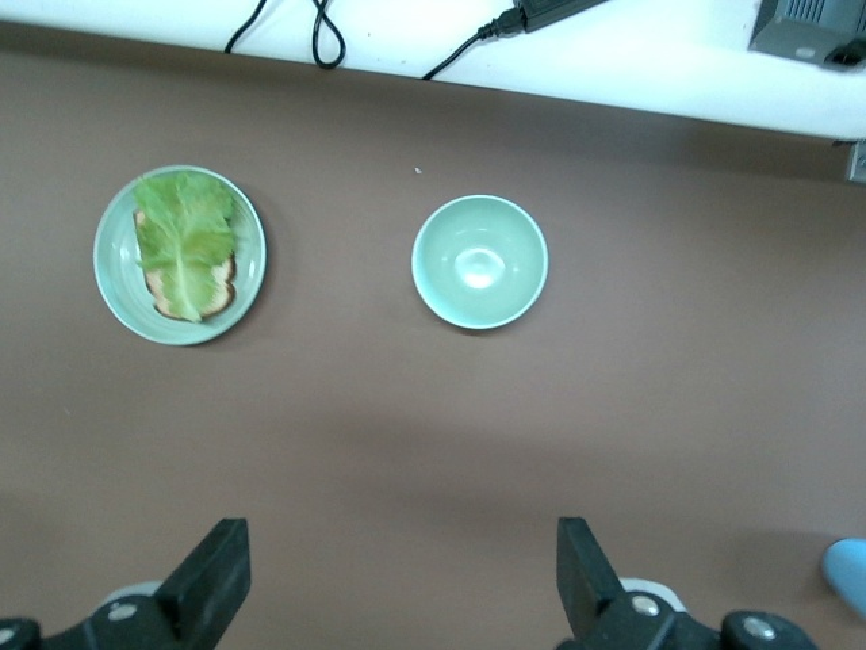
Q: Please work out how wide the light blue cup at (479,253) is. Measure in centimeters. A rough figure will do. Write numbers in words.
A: Fourteen centimetres
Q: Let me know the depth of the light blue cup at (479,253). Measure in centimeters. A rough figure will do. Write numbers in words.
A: Fifty-six centimetres
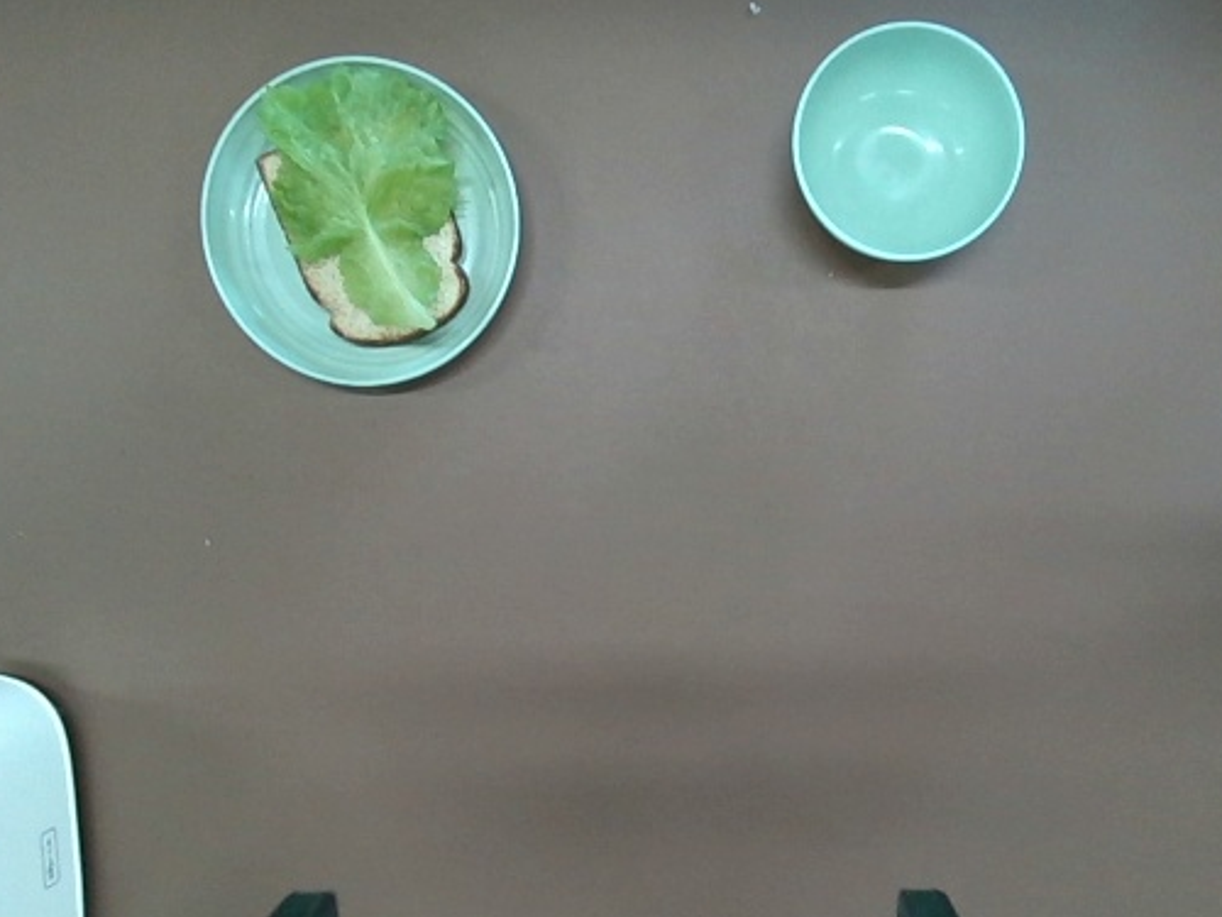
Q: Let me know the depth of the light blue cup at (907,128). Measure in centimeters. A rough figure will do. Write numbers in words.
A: Fifty-eight centimetres
